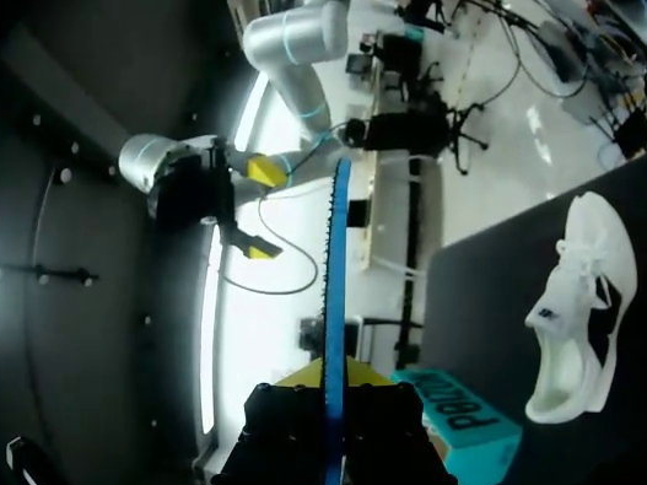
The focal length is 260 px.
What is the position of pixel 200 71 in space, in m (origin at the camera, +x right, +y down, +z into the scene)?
(-1.865, -2.602, 2.971)

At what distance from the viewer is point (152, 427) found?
7.247 feet

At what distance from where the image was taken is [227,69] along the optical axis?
3446 millimetres

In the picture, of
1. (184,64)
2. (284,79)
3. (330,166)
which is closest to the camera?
(284,79)

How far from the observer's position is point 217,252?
116.05 inches

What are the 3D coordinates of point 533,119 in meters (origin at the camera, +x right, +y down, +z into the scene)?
(1.266, -0.796, 1.069)

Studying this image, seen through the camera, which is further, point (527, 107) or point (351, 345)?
point (351, 345)

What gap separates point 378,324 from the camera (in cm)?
301.4

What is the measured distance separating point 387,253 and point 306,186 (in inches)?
53.90

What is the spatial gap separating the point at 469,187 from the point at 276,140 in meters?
2.66

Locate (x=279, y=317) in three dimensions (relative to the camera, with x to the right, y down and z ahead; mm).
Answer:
(-552, 917, 3080)

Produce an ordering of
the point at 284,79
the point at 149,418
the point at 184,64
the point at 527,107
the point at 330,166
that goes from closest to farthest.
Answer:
the point at 284,79, the point at 330,166, the point at 527,107, the point at 149,418, the point at 184,64

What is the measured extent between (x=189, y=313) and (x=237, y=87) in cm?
347.8

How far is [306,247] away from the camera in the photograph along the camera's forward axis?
10.510ft

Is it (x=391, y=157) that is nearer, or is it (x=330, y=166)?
(x=330, y=166)

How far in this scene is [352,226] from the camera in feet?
9.90

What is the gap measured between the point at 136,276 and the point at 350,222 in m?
2.62

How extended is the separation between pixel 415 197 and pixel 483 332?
3169 mm

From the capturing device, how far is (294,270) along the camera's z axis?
3167 mm

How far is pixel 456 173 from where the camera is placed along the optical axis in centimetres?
222.8

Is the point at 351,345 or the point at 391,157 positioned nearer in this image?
the point at 351,345

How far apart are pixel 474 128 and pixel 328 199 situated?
6.478ft

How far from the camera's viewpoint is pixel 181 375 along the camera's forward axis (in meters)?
2.92
